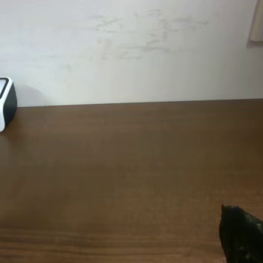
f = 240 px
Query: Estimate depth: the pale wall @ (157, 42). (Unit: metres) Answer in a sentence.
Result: The pale wall @ (157, 42) lies at roughly 0.572 metres from the camera.
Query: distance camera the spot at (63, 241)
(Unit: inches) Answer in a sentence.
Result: The distance from the camera to the spot at (63, 241) is 10.8 inches.
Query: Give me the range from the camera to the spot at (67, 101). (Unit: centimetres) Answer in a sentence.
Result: From the viewpoint of this photo, the spot at (67, 101) is 62.1 centimetres away.
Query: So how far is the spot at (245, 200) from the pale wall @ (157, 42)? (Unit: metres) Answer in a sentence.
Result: As the crow flies, the spot at (245, 200) to the pale wall @ (157, 42) is 0.385 metres.
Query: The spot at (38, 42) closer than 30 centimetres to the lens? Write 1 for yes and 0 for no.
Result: 0
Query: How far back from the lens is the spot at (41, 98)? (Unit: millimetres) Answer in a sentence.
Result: The spot at (41, 98) lies at roughly 608 millimetres from the camera.
